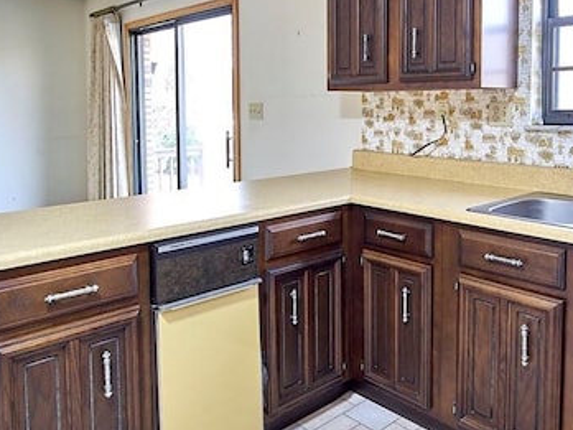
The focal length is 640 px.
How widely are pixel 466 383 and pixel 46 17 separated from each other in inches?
235

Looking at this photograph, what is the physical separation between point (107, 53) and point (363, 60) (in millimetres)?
3907

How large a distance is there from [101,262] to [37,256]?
7.4 inches

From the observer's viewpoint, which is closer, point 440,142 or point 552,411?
point 552,411

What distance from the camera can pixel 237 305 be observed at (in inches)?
86.2

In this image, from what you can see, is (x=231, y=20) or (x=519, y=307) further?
(x=231, y=20)

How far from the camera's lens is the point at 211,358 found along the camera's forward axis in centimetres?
214

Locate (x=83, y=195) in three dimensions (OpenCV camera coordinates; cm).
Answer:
(-211, -20, 713)

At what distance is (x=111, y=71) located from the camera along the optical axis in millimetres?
6154

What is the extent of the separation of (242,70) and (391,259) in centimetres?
239

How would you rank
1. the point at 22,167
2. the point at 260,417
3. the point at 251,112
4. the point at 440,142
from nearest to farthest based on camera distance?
the point at 260,417 < the point at 440,142 < the point at 251,112 < the point at 22,167

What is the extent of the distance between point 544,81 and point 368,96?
39.3 inches

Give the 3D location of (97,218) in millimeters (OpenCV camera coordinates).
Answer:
(-591, 12, 2150)

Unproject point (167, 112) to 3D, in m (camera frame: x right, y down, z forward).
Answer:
(-1.01, -0.88, 5.78)

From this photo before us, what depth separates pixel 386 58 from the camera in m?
2.79

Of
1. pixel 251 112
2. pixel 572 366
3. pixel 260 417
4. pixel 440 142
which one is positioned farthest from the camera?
pixel 251 112

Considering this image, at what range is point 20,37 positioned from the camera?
261 inches

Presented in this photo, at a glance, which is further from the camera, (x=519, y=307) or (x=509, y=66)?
(x=509, y=66)

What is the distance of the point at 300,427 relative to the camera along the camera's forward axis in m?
2.52

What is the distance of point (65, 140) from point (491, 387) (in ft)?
19.1

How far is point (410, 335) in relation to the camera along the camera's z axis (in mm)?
2404

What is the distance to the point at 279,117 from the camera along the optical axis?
4107 mm

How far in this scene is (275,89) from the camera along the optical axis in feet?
13.5
